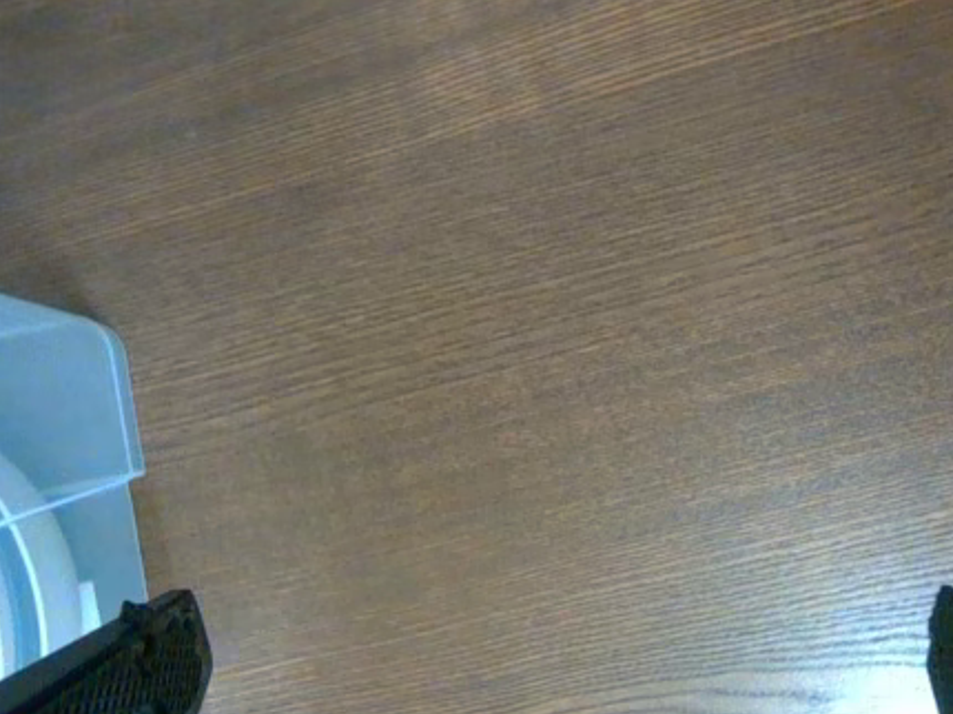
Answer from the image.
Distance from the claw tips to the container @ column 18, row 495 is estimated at 28.5 cm.
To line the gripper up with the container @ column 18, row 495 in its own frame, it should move 21.4 cm to the left and 9.3 cm down.
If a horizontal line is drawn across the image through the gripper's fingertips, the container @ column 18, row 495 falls above it.
